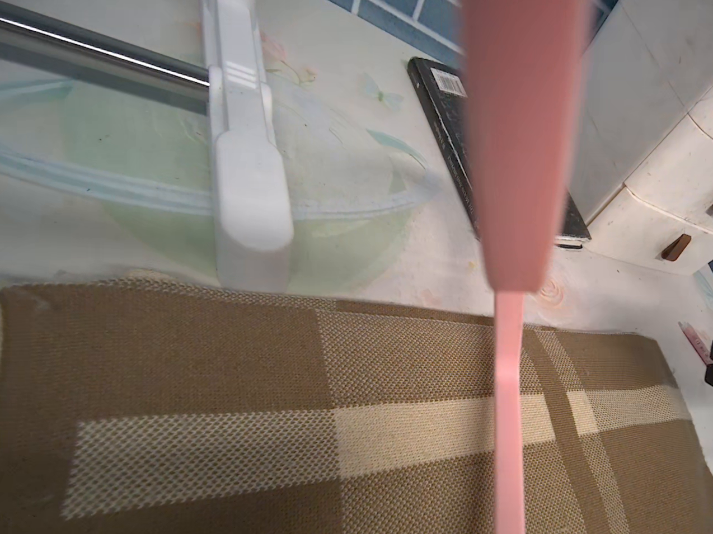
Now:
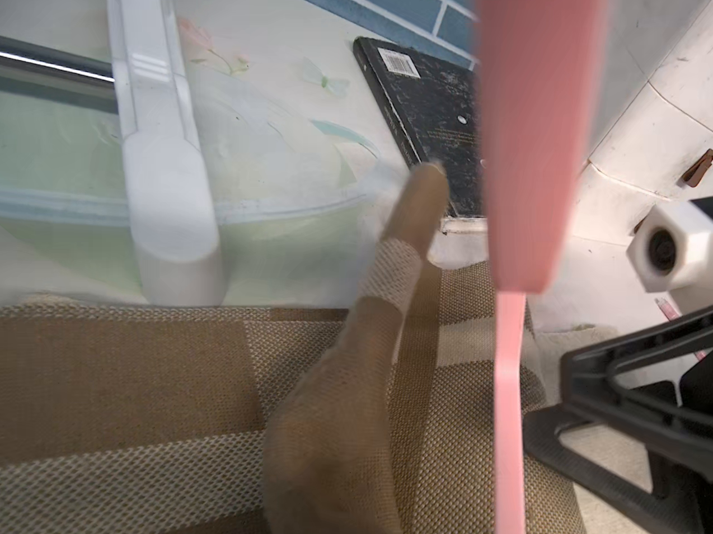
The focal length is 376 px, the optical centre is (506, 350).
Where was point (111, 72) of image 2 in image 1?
[207, 77]
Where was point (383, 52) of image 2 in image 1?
[435, 72]
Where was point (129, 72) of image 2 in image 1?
[222, 78]
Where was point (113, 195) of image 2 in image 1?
[195, 186]
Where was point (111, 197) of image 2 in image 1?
[194, 188]
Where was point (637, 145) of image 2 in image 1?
[671, 172]
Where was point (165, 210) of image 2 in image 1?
[249, 203]
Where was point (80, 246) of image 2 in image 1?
[165, 230]
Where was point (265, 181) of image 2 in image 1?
[326, 183]
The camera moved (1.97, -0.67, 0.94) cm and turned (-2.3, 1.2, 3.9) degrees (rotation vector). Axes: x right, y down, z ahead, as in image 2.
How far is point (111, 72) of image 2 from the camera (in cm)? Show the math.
Match in image 1: (207, 77)
Lens distortion: small, but non-square pixels can throw off triangulation
Estimated depth ≈ 19.4 cm
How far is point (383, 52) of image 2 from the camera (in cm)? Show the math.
Match in image 1: (435, 72)
Lens distortion: small, but non-square pixels can throw off triangulation
Estimated depth ≈ 37.3 cm
